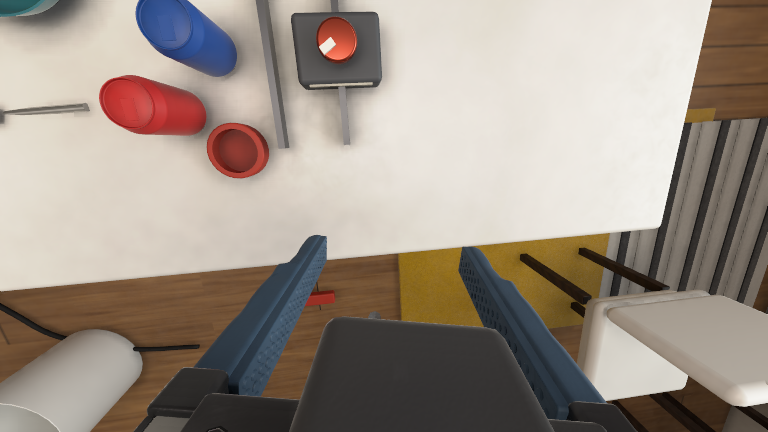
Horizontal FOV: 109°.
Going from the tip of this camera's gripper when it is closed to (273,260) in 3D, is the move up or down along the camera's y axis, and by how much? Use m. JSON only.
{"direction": "down", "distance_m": 0.058}

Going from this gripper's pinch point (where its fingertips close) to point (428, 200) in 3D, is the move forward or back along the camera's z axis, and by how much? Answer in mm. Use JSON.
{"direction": "forward", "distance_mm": 337}

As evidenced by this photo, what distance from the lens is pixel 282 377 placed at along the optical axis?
145.6 centimetres

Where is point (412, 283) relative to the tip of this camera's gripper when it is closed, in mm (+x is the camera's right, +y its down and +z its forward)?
(136, 313, 1201)

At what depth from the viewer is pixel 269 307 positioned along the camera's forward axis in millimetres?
97

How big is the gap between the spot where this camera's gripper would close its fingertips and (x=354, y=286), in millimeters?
1248

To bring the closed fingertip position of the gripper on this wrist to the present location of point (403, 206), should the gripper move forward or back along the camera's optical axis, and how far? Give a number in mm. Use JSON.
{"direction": "forward", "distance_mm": 335}

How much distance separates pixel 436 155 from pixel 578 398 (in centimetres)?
44.2

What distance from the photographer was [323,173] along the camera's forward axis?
471 millimetres

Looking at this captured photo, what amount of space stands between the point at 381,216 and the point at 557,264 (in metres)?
1.323

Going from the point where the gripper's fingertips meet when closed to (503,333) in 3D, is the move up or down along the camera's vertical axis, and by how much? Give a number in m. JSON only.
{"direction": "down", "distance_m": 0.020}

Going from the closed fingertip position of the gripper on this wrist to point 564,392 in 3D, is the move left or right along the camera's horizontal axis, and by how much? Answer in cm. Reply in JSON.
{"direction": "right", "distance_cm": 4.2}

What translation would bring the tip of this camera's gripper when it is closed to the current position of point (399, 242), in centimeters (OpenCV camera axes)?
(2.4, 2.7, 35.3)

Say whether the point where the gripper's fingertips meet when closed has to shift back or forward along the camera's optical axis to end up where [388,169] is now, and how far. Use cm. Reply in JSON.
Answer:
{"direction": "forward", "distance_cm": 31.4}

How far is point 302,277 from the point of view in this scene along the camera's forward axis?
12.0cm

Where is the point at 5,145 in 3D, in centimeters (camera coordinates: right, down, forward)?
(-56.4, -10.5, 41.0)

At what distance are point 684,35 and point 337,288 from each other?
133.4 cm

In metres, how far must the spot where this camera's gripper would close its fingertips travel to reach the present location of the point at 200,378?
0.113

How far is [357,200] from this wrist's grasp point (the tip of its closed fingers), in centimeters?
33.1

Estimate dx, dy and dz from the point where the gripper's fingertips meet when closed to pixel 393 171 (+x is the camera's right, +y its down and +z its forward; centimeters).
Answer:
(1.1, -10.1, 31.6)
